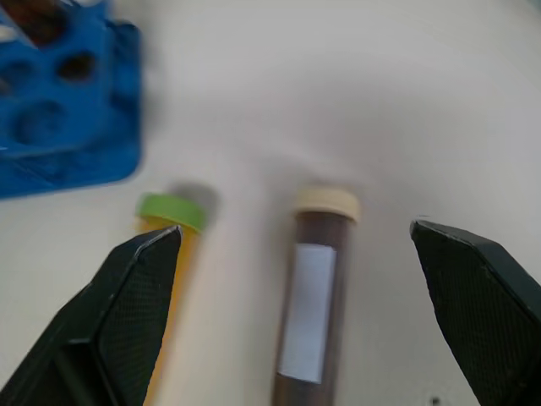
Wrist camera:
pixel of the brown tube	311,306
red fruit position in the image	Red fruit not found.
